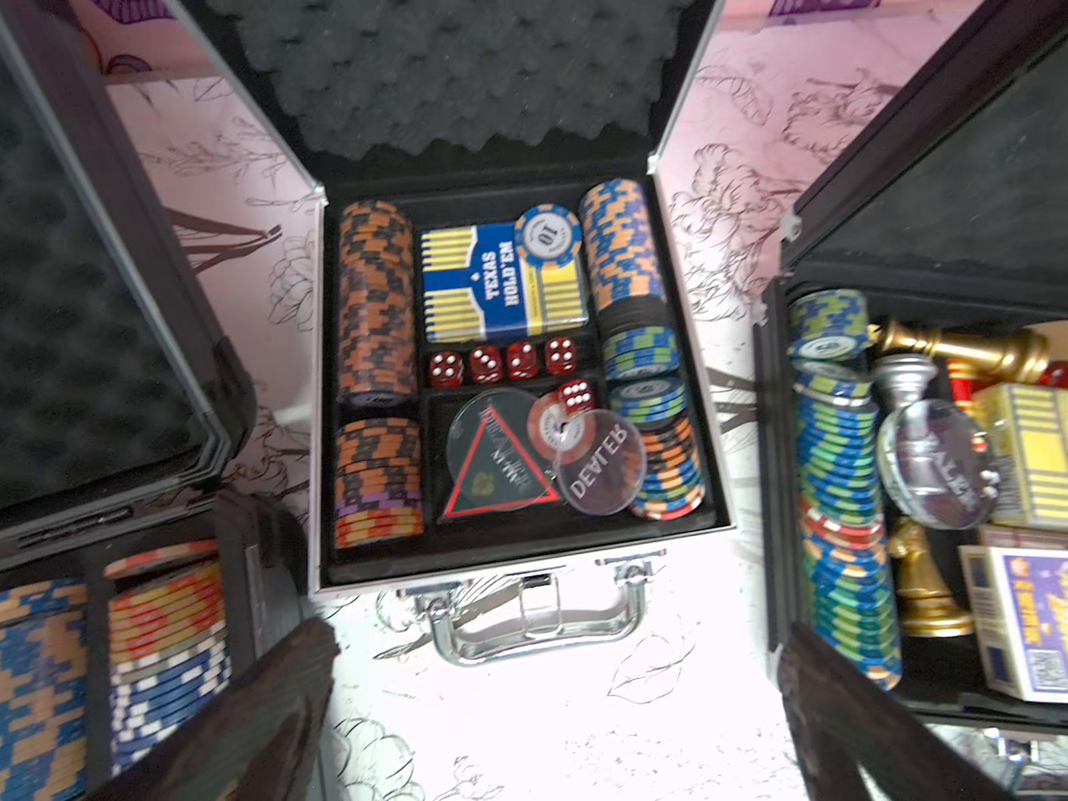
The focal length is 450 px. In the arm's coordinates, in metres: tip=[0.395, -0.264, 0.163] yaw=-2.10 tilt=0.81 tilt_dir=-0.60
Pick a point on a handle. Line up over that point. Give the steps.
Handle: at (532, 625)
Where the gripper would land: (537, 595)
Gap right in the image ~ -0.002 m
Gap up in the image ~ -0.013 m
Image right, in the arm's axes = (cos(yaw), sin(yaw)) = (cos(-2.10), sin(-2.10)) = (-0.505, -0.863)
Image up, in the arm's axes = (-sin(yaw), cos(yaw)) = (0.863, -0.505)
Move = gap right * image right + gap up * image up = -0.002 * (-0.505, -0.863) + (-0.013) * (0.863, -0.505) = (-0.010, 0.008) m
Goal = tip + move = (0.395, -0.264) + (-0.010, 0.008) = (0.385, -0.256) m
Length of the move = sqrt((-0.010)**2 + 0.008**2) = 0.013 m
Lined up already (within 0.02 m)? 0.013 < 0.02, so yes
